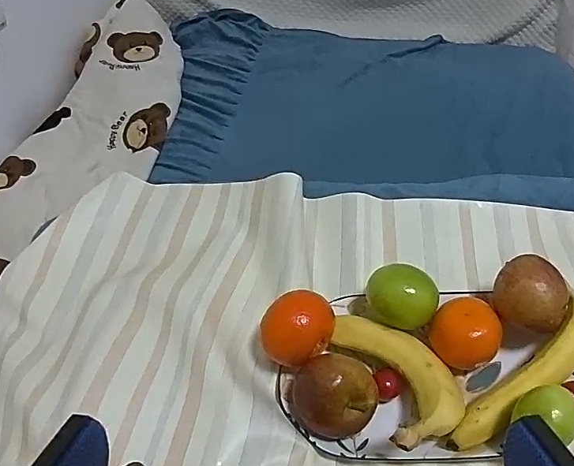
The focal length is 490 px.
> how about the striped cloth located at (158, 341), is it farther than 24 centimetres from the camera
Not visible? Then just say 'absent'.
Yep.
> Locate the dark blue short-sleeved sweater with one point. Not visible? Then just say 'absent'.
absent
